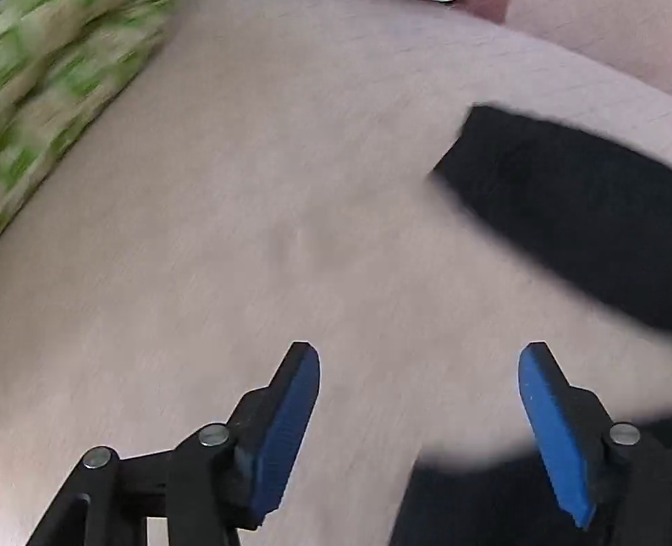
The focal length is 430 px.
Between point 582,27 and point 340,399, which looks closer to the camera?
point 340,399

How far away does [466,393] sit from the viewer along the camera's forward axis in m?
0.20

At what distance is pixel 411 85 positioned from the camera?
31.2cm

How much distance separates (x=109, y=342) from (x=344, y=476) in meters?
0.14

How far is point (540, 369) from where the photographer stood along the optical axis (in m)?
0.09

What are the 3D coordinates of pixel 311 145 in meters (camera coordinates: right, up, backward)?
(-0.018, 0.085, -0.278)

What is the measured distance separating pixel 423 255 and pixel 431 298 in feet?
0.09

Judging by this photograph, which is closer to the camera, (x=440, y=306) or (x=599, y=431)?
(x=599, y=431)

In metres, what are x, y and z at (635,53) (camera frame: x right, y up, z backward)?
(0.351, 0.266, -0.368)

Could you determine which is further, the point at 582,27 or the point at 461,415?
the point at 582,27

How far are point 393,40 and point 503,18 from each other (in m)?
0.19

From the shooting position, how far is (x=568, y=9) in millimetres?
372

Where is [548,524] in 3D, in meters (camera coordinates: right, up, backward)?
(0.097, -0.128, -0.165)

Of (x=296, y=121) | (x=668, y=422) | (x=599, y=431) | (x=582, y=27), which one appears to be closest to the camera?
(x=599, y=431)

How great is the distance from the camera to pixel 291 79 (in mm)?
311

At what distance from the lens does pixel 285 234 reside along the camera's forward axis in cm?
24.5

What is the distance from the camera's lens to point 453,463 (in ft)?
0.61

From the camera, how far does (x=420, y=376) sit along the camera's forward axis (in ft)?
0.68

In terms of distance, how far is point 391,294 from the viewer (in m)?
0.23

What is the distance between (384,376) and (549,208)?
15.3 centimetres

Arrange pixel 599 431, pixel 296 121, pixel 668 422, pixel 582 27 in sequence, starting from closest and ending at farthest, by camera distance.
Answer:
1. pixel 599 431
2. pixel 668 422
3. pixel 296 121
4. pixel 582 27

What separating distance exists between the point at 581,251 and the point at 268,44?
30.5cm

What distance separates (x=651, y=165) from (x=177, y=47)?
1.408 ft
